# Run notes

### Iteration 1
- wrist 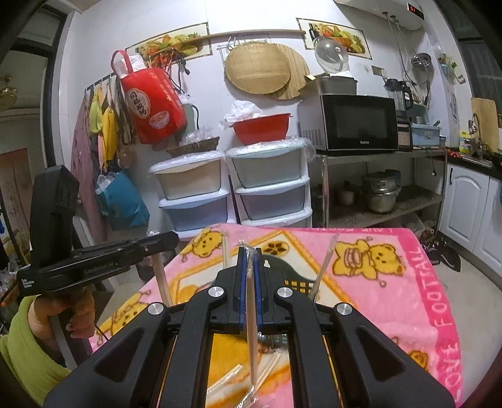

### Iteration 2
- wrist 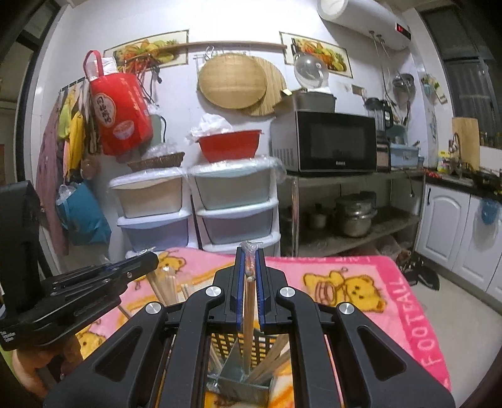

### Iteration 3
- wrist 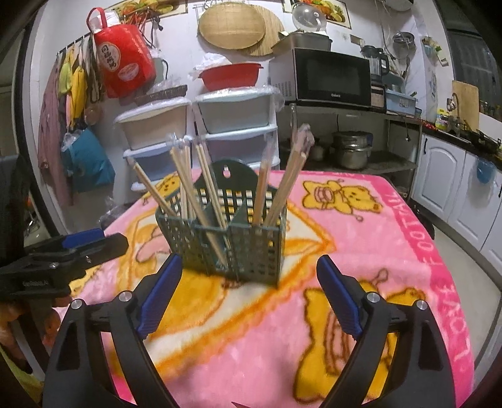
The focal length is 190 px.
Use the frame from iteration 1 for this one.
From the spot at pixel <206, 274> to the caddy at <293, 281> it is 0.303 metres.
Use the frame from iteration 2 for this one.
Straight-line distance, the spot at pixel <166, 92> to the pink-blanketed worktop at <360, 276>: 1.196 metres.
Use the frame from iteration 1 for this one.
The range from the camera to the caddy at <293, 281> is 0.288 metres.
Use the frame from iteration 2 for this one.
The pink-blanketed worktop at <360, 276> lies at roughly 0.436 metres from the camera.
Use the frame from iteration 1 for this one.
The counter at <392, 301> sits 0.285 metres from the camera.
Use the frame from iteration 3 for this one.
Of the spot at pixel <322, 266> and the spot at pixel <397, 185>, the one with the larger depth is the spot at pixel <397, 185>.
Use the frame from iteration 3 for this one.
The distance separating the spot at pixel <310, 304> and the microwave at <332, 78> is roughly 0.873 metres.
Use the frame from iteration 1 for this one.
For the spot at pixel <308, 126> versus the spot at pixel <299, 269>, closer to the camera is the spot at pixel <299, 269>.
